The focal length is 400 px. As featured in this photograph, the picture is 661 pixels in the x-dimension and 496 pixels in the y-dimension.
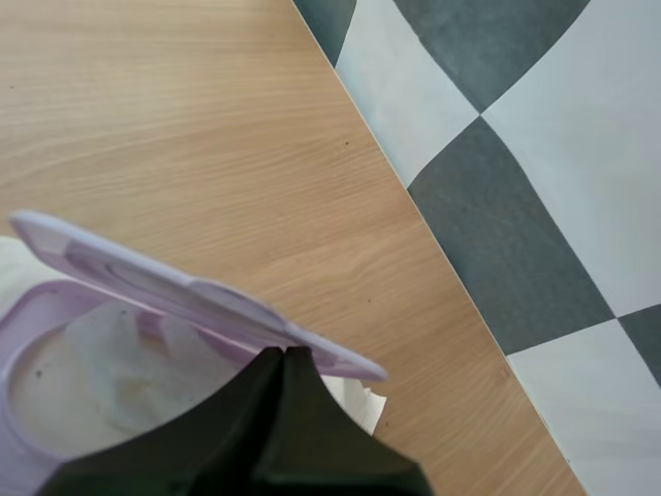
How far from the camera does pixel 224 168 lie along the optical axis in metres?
0.283

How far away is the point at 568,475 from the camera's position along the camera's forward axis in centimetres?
27.1

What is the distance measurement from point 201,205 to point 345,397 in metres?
0.152

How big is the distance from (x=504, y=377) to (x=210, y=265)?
0.723 feet

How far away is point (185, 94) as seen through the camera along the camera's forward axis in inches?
11.84

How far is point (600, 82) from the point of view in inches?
7.97

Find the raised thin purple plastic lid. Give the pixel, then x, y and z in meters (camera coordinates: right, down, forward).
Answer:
(197, 295), at (-0.035, 0.011, 0.104)

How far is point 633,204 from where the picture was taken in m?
0.203

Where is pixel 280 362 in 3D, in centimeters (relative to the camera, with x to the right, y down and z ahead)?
(-1.4, 2.9, 10.5)

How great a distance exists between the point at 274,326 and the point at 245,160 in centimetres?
21.0

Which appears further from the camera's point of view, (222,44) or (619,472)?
(222,44)

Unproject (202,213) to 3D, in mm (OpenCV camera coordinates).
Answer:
(-85, -25, 263)

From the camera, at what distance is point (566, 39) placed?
0.701ft

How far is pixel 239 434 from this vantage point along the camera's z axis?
0.066m

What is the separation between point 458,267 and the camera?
0.314 metres

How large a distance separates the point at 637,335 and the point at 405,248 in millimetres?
152

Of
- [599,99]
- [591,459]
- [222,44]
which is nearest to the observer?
[599,99]

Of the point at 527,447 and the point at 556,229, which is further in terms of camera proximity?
the point at 527,447
